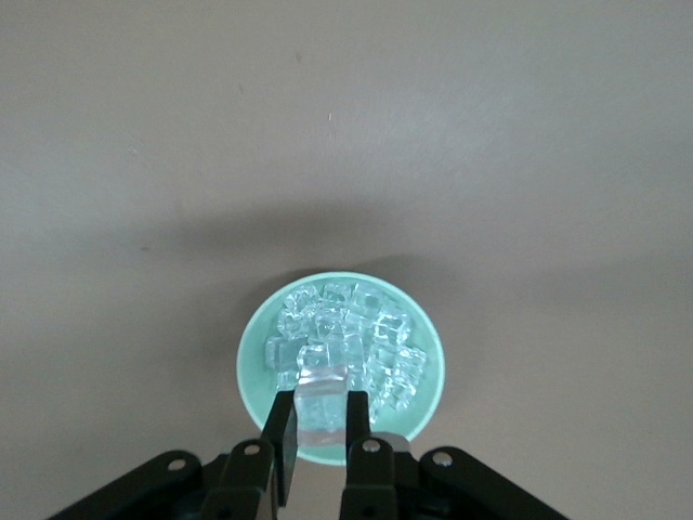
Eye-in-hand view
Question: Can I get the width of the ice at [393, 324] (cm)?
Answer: 2.5 cm

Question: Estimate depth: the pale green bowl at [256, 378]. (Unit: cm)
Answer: 28.7 cm

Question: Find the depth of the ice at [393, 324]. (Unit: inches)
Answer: 11.4 in

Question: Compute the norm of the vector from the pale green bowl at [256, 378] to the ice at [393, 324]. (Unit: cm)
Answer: 10.1 cm

